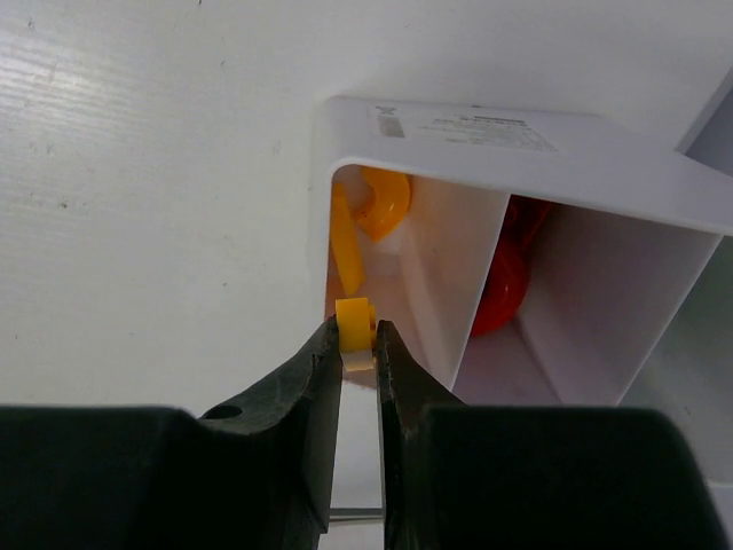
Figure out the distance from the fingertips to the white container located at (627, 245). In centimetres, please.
I'd put it at 9.2 centimeters.
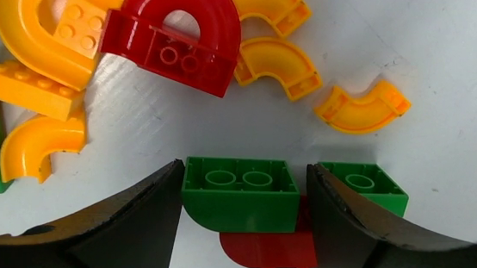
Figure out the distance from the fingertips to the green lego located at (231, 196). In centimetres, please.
I'd put it at 2.6 centimeters.
